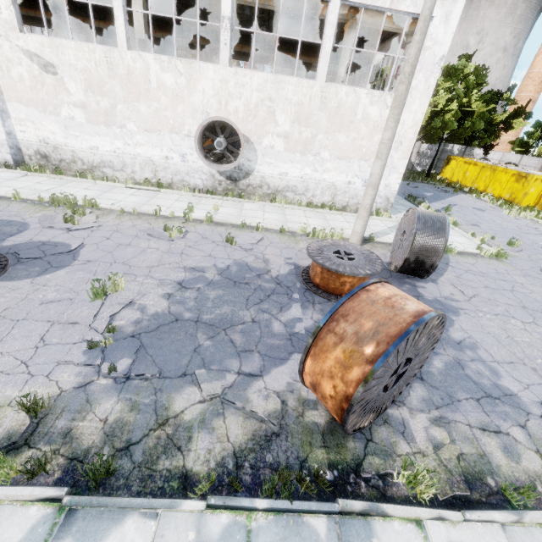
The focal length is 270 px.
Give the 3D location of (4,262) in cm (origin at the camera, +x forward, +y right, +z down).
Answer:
(646, -635, -21)

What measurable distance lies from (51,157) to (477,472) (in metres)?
18.2

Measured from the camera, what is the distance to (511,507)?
347 centimetres

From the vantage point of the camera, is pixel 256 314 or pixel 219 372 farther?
pixel 256 314

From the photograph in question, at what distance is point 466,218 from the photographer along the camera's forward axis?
16609 millimetres

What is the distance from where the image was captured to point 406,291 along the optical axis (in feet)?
25.9

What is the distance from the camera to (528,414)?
15.6ft

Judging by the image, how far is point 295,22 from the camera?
2017 cm

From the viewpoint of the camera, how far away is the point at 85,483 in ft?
10.2

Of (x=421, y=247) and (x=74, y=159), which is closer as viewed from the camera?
(x=421, y=247)

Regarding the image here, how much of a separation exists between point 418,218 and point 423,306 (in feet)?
16.7

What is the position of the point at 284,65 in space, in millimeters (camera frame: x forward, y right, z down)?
(25969, 1339, -19679)

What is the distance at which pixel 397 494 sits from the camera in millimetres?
3420

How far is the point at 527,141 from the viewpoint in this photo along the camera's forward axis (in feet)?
108

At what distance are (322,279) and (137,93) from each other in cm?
1154

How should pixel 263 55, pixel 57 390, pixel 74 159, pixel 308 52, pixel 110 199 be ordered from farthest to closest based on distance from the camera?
pixel 308 52 > pixel 263 55 > pixel 74 159 > pixel 110 199 > pixel 57 390

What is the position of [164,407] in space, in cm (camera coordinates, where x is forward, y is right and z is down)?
(399, -156, 201)

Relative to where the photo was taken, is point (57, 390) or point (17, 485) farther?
point (57, 390)

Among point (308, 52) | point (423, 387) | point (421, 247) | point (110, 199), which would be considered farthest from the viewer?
point (308, 52)

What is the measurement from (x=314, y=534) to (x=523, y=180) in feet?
95.1

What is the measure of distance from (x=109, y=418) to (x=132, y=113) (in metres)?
12.9

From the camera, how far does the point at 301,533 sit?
298 cm

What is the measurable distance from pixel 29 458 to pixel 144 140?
13032 millimetres
